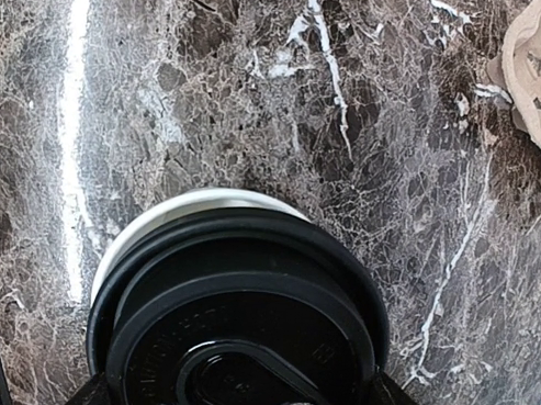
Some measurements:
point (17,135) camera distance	191 mm
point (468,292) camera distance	273 mm
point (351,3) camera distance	216 mm
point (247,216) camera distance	91 mm
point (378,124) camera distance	233 mm
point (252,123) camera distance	219 mm
